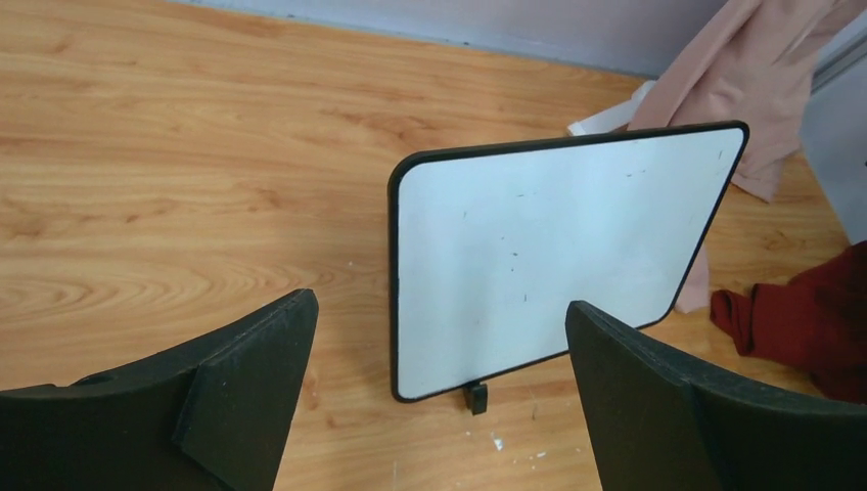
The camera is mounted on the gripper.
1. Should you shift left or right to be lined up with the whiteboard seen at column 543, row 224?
right
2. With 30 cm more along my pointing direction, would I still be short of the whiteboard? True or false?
false
